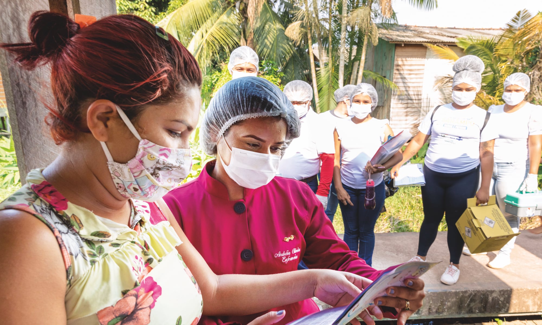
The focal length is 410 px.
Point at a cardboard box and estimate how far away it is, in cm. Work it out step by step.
Location: (484, 227)
Edges: (466, 200), (502, 246)
Apparent size = √((502 - 466)² + (246 - 200)²) = 58 px
Actual size ≈ 37.3 cm
Distance from the camera = focal length · actual size / apparent size = 410 · 37.3 / 58 = 263.7 cm
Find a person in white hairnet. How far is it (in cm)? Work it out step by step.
Location: (454, 161)
Edges: (441, 281), (468, 55)
Apparent size = √((468 - 441)² + (281 - 55)²) = 228 px
Actual size ≈ 156.9 cm
Distance from the camera = focal length · actual size / apparent size = 410 · 156.9 / 228 = 282.1 cm
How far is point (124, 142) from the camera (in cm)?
117.9
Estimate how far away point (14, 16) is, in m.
1.50
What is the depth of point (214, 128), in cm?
169.4
